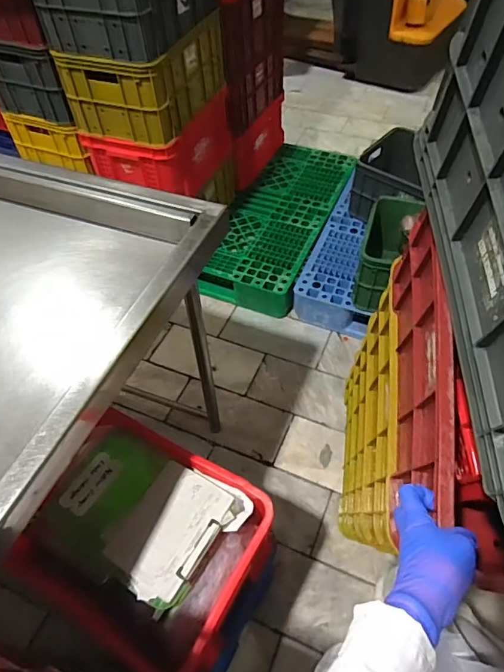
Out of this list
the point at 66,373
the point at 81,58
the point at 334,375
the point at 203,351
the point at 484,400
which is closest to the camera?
the point at 484,400

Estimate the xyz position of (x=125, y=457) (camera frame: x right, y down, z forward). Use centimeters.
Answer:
(-27.4, 26.3, 99.5)

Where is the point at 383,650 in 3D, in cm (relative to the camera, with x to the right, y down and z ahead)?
(9.9, 23.5, 34.2)

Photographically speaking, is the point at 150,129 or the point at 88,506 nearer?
the point at 88,506

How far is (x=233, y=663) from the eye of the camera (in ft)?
3.71

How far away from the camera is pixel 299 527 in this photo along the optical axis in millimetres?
1324

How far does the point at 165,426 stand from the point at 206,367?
39.5 centimetres

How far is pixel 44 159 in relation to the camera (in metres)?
1.73

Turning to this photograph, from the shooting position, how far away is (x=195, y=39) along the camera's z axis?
1.45 m

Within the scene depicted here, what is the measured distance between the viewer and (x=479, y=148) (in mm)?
410

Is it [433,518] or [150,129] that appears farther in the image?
[150,129]

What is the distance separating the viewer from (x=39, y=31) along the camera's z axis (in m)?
1.36

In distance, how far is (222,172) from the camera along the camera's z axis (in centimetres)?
192.0

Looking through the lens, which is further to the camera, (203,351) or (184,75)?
(184,75)

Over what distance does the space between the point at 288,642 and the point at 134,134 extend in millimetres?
1514

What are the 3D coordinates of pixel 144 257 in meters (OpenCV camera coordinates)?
(-0.206, -0.151, 0.881)

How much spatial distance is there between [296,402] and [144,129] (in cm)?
100.6

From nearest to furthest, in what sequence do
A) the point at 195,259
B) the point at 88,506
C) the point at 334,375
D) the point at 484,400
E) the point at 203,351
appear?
the point at 484,400 < the point at 195,259 < the point at 88,506 < the point at 203,351 < the point at 334,375

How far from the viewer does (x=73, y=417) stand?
639mm

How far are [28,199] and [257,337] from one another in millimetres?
972

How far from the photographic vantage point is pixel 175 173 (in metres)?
1.53

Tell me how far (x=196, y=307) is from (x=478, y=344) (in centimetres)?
74.2

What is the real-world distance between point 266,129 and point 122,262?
60.45 inches
